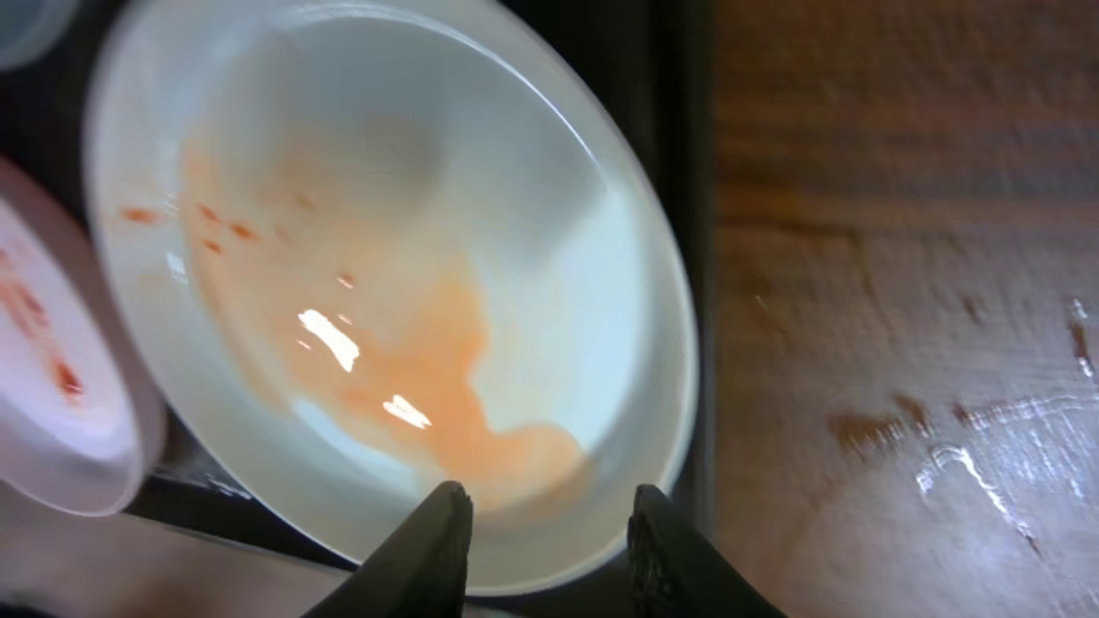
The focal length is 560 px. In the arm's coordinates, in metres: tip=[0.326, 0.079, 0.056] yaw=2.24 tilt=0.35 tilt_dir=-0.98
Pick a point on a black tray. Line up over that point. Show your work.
Black tray: pixel (631, 42)
Going straight down, the gripper lands at: (627, 351)
Gap right in the picture ≈ -0.003 m
Gap up in the picture ≈ 0.075 m
Picture right, in the arm's axes = (cos(yaw), sin(yaw)) = (cos(2.24), sin(2.24)) = (-0.620, 0.784)
Picture up, in the arm's axes = (-sin(yaw), cos(yaw)) = (-0.784, -0.620)
Move = gap right × picture right + gap up × picture up = -0.003 × (-0.620, 0.784) + 0.075 × (-0.784, -0.620) = (-0.057, -0.049) m
Goal = tip + move = (0.326, 0.079) + (-0.057, -0.049) = (0.269, 0.030) m
Length of the move = √((-0.057)² + (-0.049)²) = 0.075 m
Lined up to begin with (within 0.02 m)? 0.075 ≥ 0.02, so no
